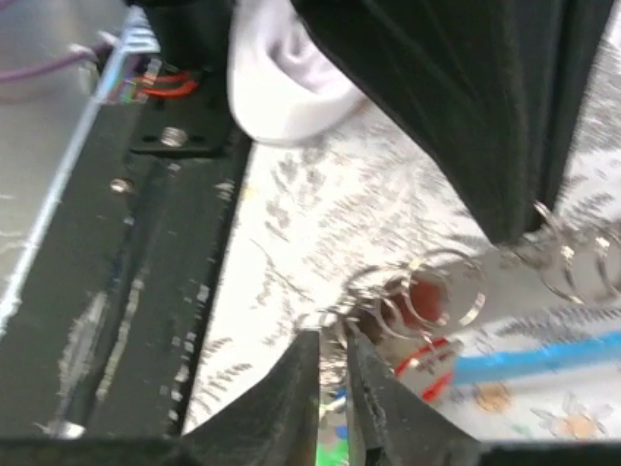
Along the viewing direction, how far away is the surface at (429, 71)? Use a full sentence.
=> Looking through the camera, the surface at (429, 71) is about 126 mm away.
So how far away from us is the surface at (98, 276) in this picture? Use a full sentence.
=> Looking through the camera, the surface at (98, 276) is about 350 mm away.
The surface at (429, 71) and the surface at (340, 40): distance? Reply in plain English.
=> Straight-line distance, the surface at (429, 71) to the surface at (340, 40): 25 mm.
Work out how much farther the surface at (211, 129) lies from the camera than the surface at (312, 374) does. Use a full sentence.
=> Seen from the camera, the surface at (211, 129) lies further off than the surface at (312, 374) by about 279 mm.
